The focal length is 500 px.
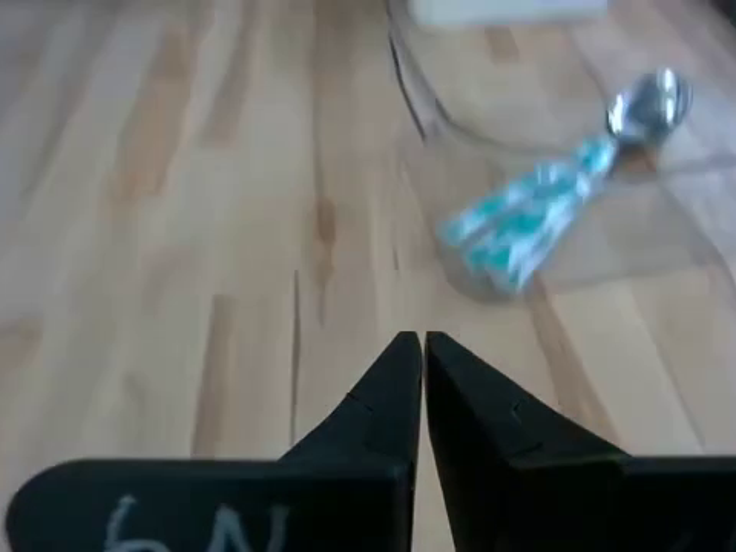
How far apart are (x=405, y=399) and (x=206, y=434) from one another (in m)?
0.179

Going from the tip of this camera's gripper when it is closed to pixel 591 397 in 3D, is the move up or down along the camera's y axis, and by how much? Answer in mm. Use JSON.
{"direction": "down", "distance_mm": 38}

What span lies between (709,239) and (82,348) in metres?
0.342

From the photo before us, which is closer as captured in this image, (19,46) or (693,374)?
(693,374)

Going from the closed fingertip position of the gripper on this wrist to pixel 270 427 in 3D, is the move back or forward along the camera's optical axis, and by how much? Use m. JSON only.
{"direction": "forward", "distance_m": 0.117}

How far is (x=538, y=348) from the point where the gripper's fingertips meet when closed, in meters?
0.150

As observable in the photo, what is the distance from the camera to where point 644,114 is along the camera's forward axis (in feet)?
0.989

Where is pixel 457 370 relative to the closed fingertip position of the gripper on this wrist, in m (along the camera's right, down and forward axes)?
(0.001, -0.001, -0.024)

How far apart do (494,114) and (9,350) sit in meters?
0.327

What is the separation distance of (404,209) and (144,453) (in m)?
0.186

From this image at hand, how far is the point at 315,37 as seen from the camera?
0.432 metres

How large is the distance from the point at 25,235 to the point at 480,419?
0.329 meters

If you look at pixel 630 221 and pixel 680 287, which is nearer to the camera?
pixel 680 287

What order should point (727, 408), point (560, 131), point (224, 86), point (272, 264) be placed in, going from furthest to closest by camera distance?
point (224, 86) > point (560, 131) > point (272, 264) > point (727, 408)

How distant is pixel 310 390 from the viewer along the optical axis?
9.27 inches

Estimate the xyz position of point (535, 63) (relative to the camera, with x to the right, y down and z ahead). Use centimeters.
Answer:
(13.3, -16.8, 38.9)

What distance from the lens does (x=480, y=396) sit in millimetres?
75

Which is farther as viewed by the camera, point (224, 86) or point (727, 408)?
point (224, 86)

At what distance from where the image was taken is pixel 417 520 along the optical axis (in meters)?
0.199

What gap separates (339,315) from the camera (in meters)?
0.259

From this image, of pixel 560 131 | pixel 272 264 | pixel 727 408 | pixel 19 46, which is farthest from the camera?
pixel 19 46

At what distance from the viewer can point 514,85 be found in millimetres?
373

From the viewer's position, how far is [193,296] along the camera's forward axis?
0.891 feet

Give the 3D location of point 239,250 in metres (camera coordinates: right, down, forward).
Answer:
(-0.073, -0.015, 0.289)

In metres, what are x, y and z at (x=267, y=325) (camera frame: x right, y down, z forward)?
(-0.051, 0.025, 0.258)

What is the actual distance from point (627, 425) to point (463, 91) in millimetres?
261

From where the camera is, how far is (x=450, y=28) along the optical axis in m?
0.428
